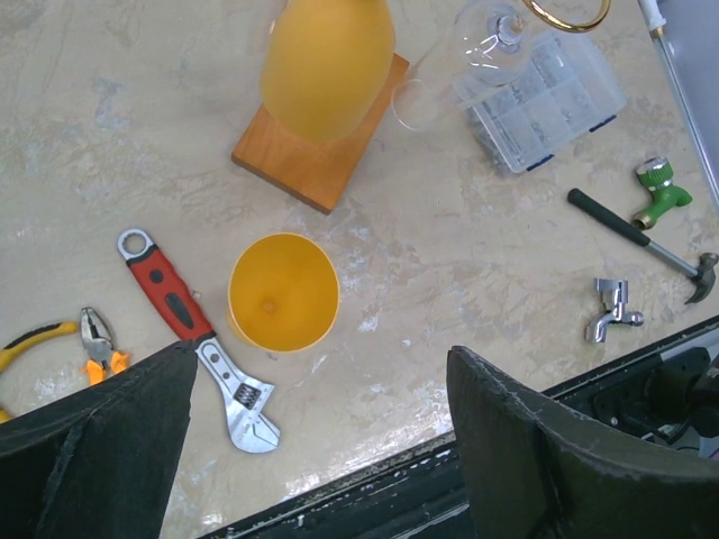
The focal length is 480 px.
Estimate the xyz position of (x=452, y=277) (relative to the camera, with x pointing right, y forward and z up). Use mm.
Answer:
(108, 568, -10)

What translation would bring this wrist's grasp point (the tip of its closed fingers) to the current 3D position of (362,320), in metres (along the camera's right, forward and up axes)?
(0.014, 0.382, -0.030)

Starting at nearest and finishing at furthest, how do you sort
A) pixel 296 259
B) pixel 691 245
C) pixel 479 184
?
pixel 296 259
pixel 479 184
pixel 691 245

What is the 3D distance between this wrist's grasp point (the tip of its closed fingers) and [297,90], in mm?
203

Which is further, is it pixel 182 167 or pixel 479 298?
pixel 479 298

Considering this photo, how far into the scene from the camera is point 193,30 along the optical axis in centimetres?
52.6

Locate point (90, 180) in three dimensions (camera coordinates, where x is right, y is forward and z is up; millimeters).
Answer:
(-268, 471, 89)

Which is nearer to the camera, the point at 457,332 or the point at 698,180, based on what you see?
the point at 457,332

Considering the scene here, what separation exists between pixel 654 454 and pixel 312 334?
297mm

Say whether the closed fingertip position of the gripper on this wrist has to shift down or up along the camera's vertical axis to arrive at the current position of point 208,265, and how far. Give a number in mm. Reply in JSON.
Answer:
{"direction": "up", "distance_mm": 29}

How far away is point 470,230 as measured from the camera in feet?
1.92

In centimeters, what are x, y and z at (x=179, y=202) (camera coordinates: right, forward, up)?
(-18.6, 49.2, 6.9)

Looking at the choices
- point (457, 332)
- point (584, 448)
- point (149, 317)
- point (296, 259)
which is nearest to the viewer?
point (584, 448)

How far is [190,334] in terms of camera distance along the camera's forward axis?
1.515ft

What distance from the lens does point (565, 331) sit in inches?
23.69

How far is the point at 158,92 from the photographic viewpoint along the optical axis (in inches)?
19.85

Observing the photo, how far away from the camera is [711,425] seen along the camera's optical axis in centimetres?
51.5

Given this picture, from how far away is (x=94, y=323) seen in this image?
0.44 meters

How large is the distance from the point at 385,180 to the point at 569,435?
501 millimetres

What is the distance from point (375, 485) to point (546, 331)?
27.5 centimetres

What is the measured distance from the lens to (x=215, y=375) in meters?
0.47

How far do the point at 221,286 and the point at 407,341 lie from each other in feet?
0.69

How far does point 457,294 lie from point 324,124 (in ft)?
1.02

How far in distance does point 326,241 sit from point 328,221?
0.02 metres

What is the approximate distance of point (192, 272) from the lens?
1.592 feet

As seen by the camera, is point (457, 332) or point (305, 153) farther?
point (457, 332)

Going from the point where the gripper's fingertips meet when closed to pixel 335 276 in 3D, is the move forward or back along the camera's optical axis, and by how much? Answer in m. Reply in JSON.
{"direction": "forward", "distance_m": 0.207}
